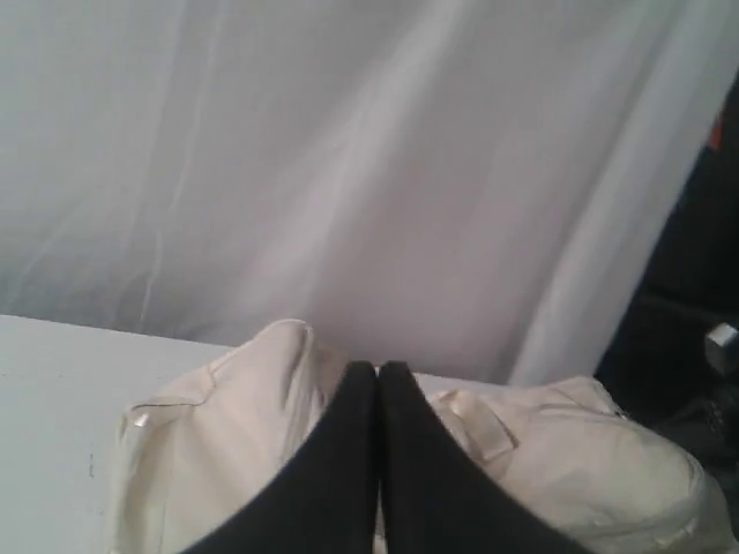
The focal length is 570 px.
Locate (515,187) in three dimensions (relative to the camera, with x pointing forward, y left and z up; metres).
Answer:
(0.868, -0.225, 0.097)

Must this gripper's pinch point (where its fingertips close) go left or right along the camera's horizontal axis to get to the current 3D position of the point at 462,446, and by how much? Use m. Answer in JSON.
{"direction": "right", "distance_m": 0.093}

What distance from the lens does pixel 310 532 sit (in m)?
0.063

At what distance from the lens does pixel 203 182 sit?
734 millimetres

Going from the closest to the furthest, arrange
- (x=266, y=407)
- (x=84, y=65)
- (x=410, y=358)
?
(x=266, y=407), (x=84, y=65), (x=410, y=358)

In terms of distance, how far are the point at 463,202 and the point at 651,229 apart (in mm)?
307

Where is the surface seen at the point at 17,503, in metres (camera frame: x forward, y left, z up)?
(0.394, 0.240, -0.173)

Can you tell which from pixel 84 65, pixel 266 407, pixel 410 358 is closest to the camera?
pixel 266 407

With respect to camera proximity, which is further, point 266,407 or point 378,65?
point 378,65

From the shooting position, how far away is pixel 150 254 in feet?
2.449

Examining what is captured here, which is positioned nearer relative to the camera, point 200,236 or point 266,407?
point 266,407

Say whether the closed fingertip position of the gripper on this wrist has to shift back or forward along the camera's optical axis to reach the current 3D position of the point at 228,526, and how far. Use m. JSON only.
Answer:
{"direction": "back", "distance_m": 0.055}

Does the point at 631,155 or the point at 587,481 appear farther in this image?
the point at 631,155

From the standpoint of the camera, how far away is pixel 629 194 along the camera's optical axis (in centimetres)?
86.6

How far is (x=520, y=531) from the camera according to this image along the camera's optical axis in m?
0.063

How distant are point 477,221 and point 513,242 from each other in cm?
8.3

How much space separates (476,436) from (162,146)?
49.7cm

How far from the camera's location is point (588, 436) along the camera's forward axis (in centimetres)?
45.5

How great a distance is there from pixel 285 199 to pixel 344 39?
8.68 inches

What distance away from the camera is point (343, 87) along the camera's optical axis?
746 millimetres

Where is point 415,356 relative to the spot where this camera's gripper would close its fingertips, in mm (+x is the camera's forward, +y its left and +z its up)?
(832, -77, -143)

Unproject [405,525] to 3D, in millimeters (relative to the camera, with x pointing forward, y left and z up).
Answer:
(65, -4, -31)

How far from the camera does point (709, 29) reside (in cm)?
77.4

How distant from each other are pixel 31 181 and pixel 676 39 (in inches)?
33.34

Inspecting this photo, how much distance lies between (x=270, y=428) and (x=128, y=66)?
509mm

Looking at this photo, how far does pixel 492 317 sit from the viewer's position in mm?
980

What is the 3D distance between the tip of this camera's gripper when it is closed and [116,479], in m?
0.348
